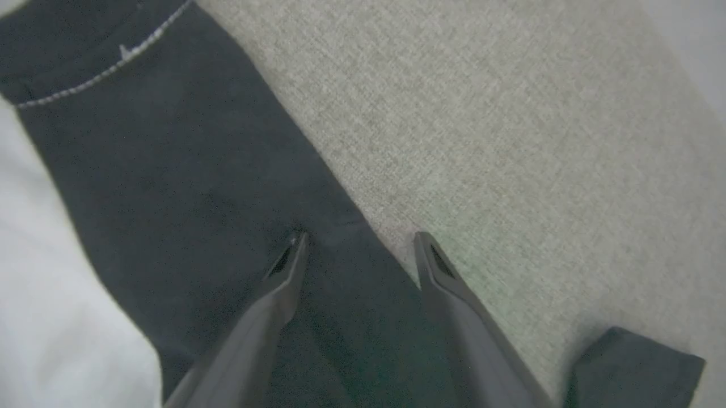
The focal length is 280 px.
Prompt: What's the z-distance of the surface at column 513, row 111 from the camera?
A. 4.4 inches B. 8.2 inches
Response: A

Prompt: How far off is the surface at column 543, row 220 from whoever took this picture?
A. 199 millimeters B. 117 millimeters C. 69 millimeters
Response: B

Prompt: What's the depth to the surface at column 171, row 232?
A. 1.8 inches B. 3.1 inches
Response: B

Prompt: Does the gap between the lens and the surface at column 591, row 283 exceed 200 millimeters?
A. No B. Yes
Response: A

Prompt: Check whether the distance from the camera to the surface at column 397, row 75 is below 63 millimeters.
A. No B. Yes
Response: A

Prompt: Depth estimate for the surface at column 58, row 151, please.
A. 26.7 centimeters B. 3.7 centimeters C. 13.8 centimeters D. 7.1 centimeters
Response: D

